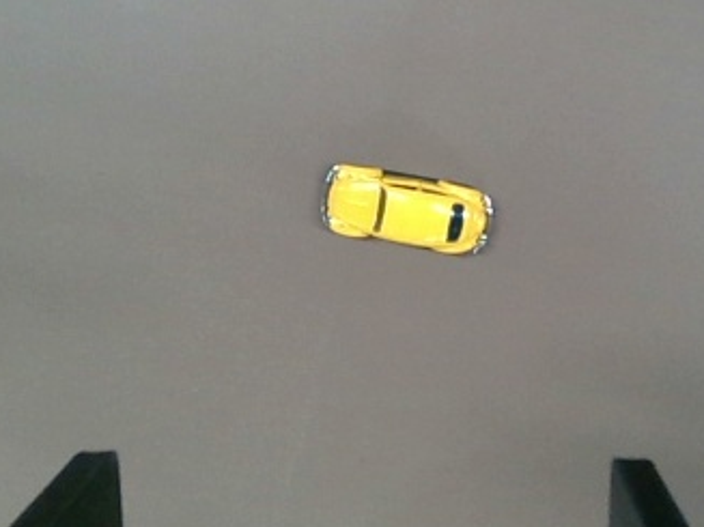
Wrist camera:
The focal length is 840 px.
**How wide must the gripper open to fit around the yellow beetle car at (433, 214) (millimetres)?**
Looks like 42 millimetres.

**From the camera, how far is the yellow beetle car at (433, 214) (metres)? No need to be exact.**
Approximately 0.54 metres.

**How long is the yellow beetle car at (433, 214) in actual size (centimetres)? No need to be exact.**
About 11 centimetres.

